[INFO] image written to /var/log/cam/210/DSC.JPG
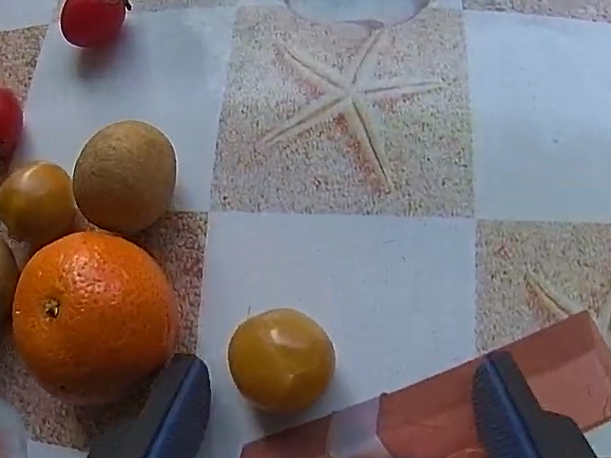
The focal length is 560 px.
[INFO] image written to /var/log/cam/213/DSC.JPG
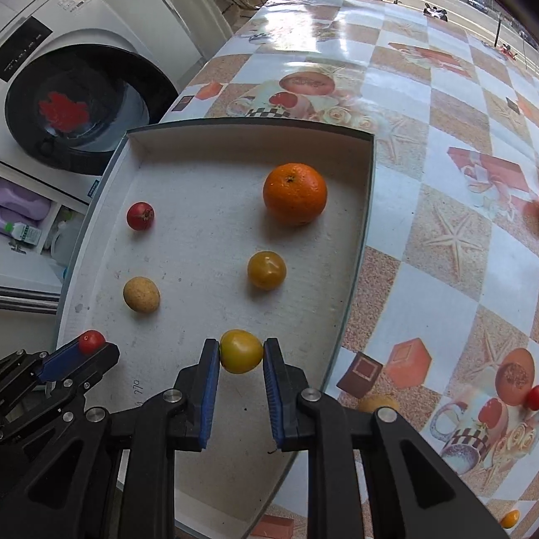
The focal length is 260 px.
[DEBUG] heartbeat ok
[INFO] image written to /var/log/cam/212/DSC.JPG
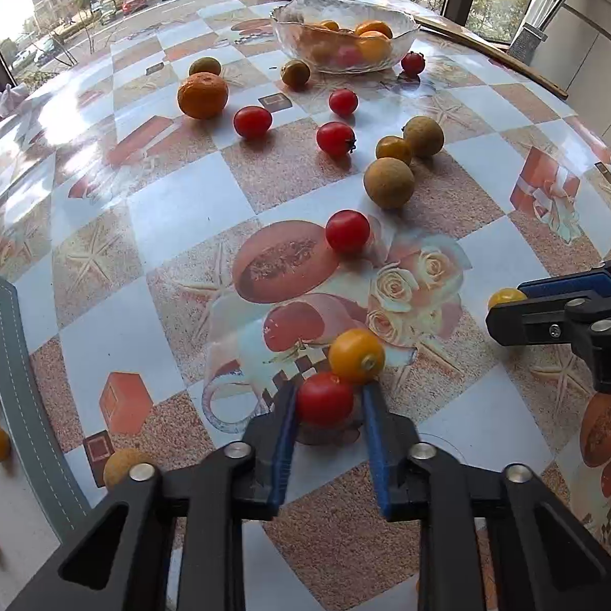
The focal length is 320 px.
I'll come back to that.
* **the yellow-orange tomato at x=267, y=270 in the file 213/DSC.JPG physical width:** 2.2 cm
